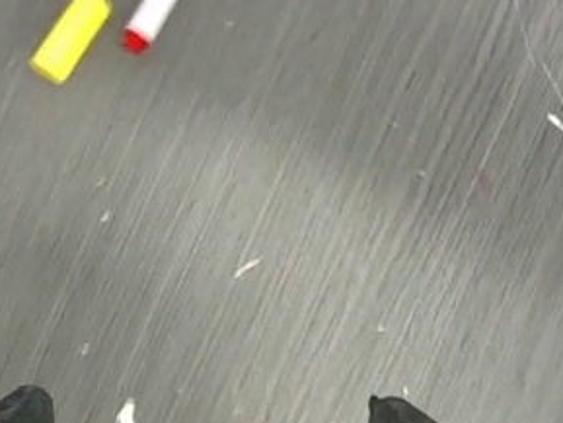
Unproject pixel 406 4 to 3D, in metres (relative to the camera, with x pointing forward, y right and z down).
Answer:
(0.309, 0.043, -0.072)

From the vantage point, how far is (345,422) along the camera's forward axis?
288mm

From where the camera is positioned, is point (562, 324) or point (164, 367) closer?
point (164, 367)

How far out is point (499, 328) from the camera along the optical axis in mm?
302

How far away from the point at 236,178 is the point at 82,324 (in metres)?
0.072

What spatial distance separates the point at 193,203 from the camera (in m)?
0.287

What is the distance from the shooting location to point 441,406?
295mm

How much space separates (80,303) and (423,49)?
0.488 feet

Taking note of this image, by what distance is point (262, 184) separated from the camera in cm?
29.2

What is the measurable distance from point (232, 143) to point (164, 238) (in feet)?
0.132

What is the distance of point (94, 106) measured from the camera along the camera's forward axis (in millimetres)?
284

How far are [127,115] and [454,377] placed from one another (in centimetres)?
14.5

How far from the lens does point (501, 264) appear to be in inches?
12.00

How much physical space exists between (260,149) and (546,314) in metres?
0.118

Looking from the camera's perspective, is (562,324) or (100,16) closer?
(100,16)

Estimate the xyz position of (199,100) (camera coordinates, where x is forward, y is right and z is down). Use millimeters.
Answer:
(291, -28, -37)

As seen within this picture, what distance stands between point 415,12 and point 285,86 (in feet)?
0.178

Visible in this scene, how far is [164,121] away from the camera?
28.8 cm

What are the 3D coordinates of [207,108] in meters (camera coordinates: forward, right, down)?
(0.291, -0.026, -0.035)

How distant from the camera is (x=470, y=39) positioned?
1.023 ft
